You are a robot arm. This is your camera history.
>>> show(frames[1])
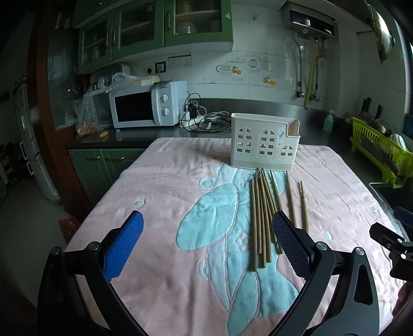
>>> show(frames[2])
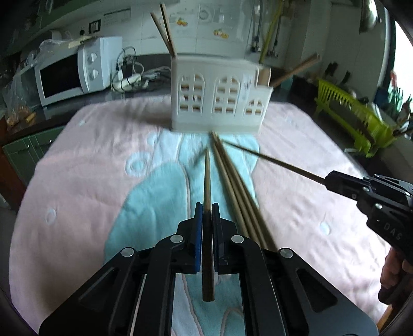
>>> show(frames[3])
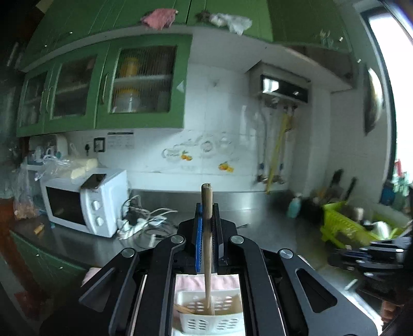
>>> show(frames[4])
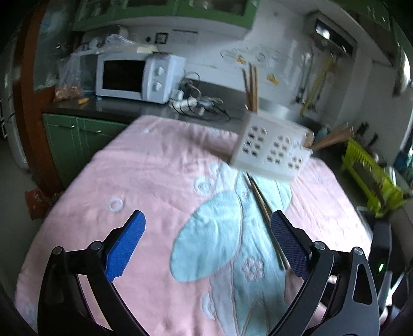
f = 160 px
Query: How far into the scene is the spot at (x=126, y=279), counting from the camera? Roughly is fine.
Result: 0.14 m.
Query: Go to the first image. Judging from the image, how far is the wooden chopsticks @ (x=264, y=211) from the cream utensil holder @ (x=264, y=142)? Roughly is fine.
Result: 0.19 m.
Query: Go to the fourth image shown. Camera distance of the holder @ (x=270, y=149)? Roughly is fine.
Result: 0.34 m.
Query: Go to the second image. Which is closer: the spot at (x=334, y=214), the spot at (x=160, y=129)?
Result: The spot at (x=334, y=214).
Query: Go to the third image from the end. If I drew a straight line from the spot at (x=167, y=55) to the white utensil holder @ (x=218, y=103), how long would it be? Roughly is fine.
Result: 0.78 m.
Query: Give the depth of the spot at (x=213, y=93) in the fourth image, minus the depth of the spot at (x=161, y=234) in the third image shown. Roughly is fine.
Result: 0.31 m.
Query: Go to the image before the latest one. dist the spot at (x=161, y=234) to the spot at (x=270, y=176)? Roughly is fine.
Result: 0.76 m.
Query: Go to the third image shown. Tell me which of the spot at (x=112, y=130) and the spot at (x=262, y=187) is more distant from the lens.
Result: The spot at (x=262, y=187).
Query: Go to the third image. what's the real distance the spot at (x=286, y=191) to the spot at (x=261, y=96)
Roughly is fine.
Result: 0.68 m.
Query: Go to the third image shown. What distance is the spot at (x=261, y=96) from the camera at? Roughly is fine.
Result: 0.81 m.
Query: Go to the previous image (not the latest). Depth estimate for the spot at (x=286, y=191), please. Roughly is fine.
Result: 1.06 m.
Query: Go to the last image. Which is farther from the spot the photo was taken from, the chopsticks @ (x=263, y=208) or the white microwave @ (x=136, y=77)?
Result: The white microwave.
